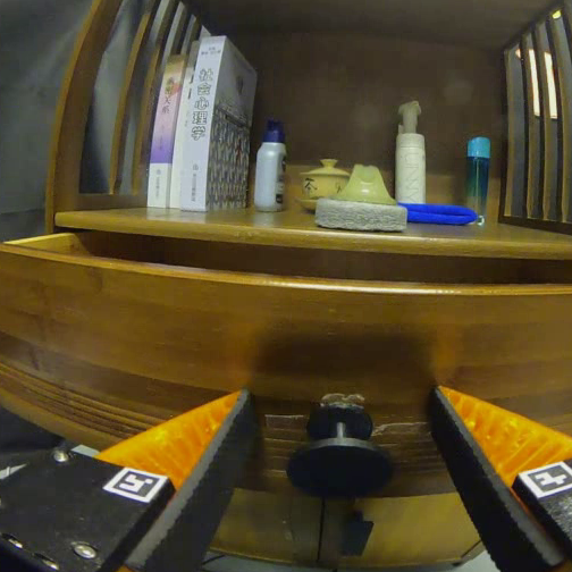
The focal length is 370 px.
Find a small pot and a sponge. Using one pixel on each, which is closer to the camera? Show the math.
Small pot: pixel (325, 179), depth ≈ 48.3 cm
Sponge: pixel (360, 216), depth ≈ 27.4 cm
Depths: 27.4 < 48.3
Closer: sponge
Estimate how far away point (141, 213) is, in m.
0.318
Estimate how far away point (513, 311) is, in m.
0.139
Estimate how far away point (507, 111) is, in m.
0.564
